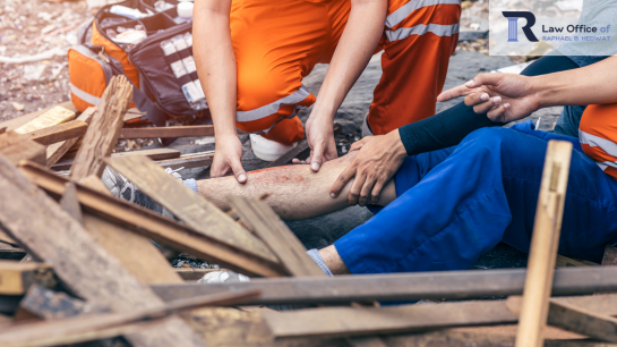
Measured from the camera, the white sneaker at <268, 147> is 1.36 m away.
